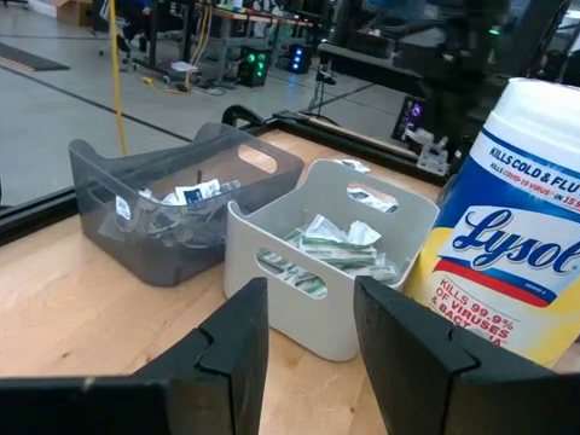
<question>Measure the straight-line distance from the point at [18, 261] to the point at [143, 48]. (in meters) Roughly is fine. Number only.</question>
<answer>4.2</answer>
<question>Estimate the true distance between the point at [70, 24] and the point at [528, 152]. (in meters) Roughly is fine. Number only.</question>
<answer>5.5</answer>
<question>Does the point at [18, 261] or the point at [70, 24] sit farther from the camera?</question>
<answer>point at [70, 24]</answer>
